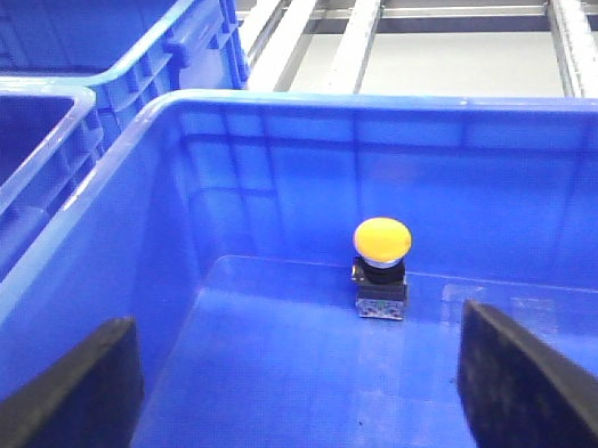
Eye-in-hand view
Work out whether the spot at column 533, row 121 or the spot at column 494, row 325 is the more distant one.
the spot at column 533, row 121
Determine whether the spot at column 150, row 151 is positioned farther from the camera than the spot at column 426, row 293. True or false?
false
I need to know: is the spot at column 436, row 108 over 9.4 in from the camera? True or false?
true
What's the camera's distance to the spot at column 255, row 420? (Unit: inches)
roughly 14.4 in
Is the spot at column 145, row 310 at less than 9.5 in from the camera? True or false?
false
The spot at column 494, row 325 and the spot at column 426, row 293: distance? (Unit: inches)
roughly 12.7 in
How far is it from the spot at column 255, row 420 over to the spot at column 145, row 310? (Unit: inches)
roughly 3.9 in
